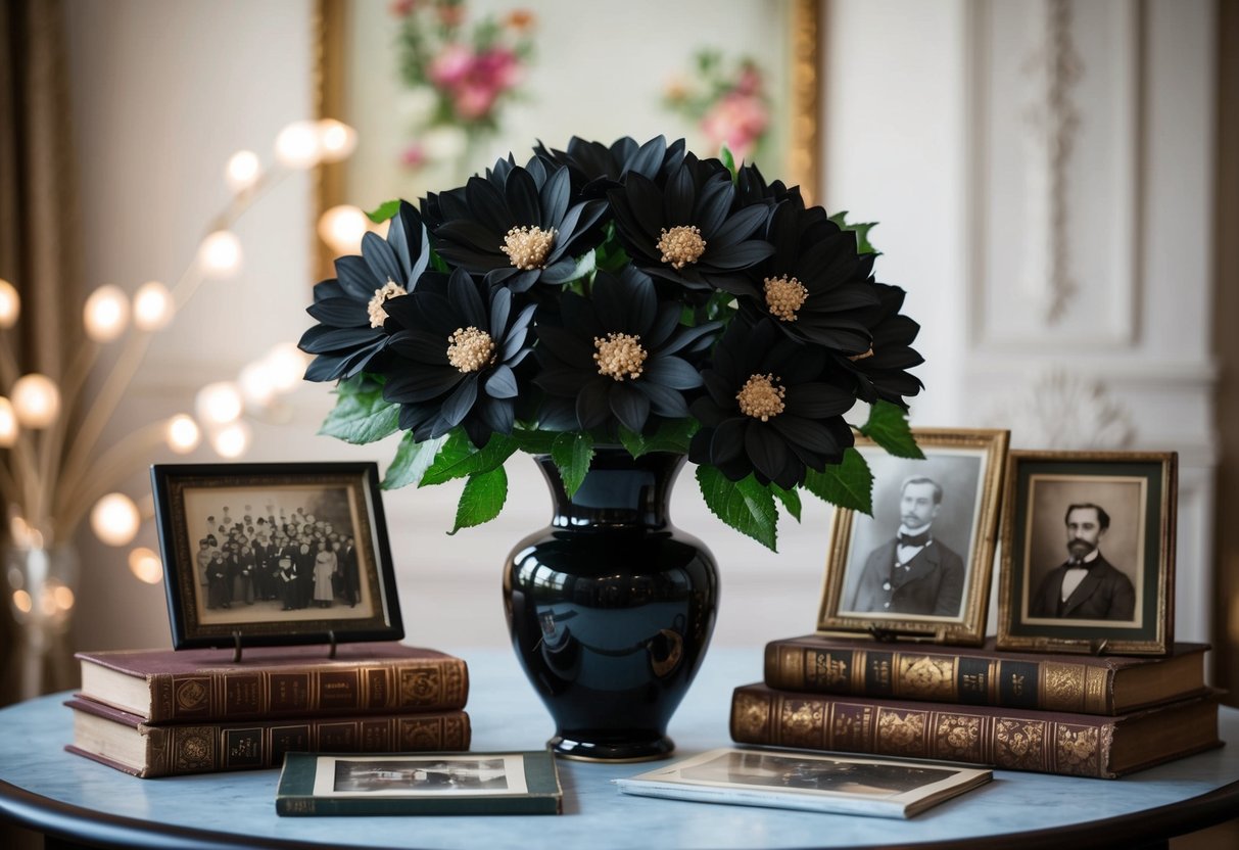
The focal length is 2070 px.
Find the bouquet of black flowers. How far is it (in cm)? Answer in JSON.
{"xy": [617, 331], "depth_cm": 125.9}
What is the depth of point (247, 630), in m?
1.362
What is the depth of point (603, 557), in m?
1.325
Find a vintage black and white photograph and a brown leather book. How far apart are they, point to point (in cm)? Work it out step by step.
Vintage black and white photograph: pixel (809, 782), depth: about 125.4 cm
Brown leather book: pixel (977, 733), depth: about 133.1 cm
Gap across the image: about 11.6 cm
Depth gap = 133.1 - 125.4 = 7.7 cm
Straight-line distance = sqrt(gap across the image^2 + depth gap^2) = sqrt(11.6^2 + 7.7^2) = 13.9 cm
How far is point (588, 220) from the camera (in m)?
1.269
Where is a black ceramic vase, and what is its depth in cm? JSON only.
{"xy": [612, 607], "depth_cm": 131.4}
